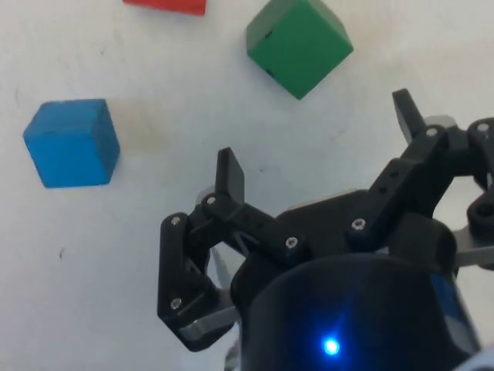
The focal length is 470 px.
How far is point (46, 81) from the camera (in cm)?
36.6
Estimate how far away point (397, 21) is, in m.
0.344
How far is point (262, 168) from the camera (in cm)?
42.2
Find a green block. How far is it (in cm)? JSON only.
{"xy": [300, 45], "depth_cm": 30.1}
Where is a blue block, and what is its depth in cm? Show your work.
Pixel: (72, 142)
Edges: (26, 147), (117, 140)
Apparent size = sqrt((117 - 26)^2 + (147 - 140)^2) = 91 px
Actual size ≈ 7.1 cm
Distance = focal length * actual size / apparent size = 470 * 7.1 / 91 = 36.7 cm
